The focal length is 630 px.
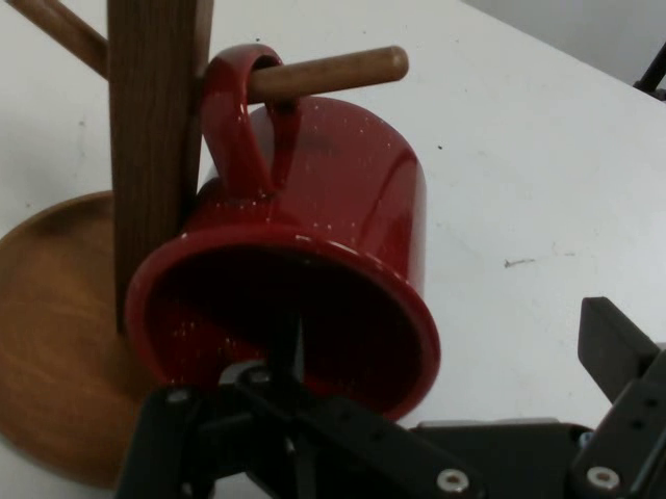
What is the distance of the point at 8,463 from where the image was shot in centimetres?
23.6

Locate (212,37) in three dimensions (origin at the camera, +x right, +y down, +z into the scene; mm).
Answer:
(-85, -149, 447)

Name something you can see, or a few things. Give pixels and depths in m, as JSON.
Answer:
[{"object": "red mug", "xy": [342, 240], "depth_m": 0.175}, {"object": "trunk", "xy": [151, 156], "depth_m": 0.194}, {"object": "peg", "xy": [333, 73], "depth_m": 0.175}]

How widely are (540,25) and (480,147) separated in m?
0.603

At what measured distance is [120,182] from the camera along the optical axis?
20.3 cm

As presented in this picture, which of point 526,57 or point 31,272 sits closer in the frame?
point 31,272

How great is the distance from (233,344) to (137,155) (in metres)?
0.089

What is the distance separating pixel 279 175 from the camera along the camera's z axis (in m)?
0.193

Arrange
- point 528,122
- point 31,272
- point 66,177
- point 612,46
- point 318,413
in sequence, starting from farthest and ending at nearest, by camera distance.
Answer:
1. point 612,46
2. point 528,122
3. point 66,177
4. point 31,272
5. point 318,413

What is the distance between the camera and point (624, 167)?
465 mm

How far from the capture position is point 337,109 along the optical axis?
0.742ft

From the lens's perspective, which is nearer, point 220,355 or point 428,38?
point 220,355

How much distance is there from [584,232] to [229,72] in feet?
0.984

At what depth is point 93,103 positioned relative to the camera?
0.367 meters

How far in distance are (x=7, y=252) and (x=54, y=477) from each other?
97mm

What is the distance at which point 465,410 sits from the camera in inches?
12.02

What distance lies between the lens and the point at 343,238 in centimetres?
17.6

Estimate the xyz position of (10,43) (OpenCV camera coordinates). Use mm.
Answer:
(-194, -124, 382)
